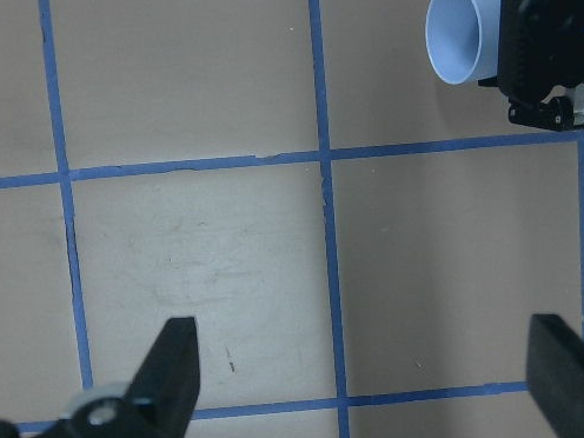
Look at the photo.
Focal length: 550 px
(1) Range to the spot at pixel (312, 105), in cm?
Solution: Approx. 49.6 cm.
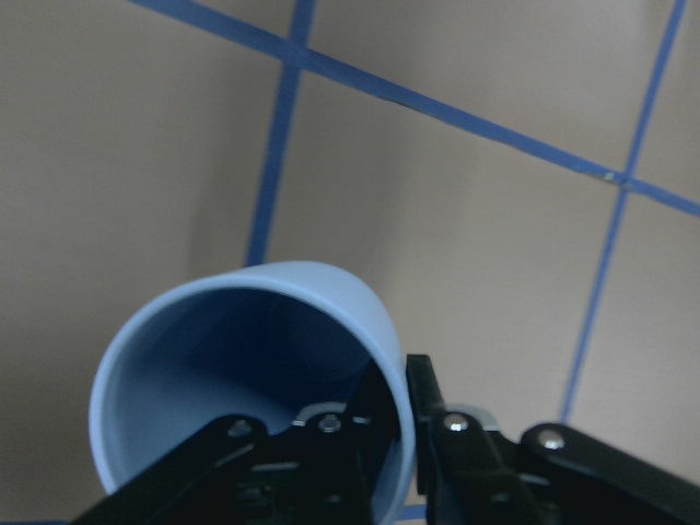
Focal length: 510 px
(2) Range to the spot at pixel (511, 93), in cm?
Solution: Approx. 30.6 cm.
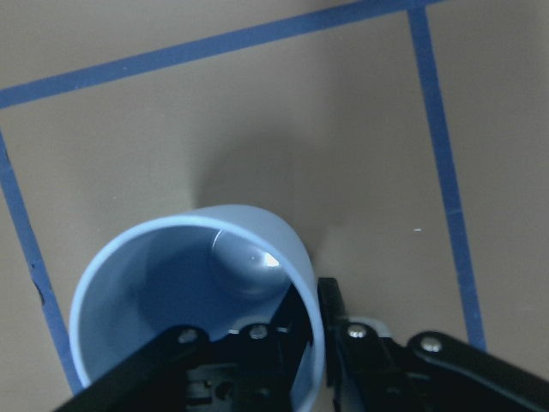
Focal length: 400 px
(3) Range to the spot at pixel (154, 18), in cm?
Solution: Approx. 20.8 cm.
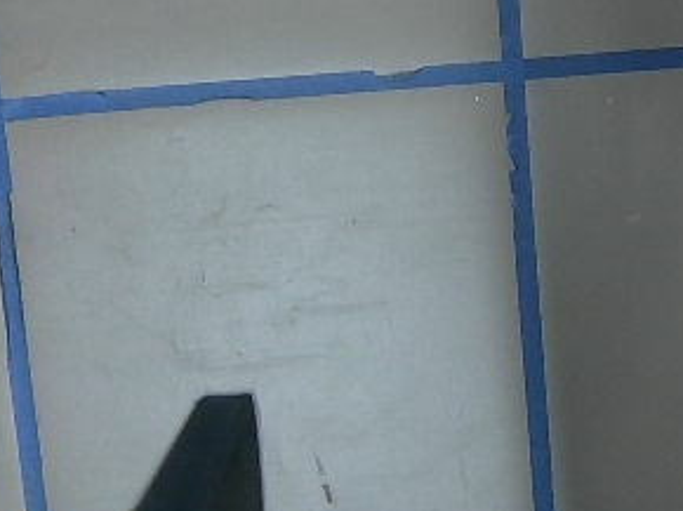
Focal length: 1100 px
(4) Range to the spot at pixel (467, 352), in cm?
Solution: Approx. 52.2 cm.
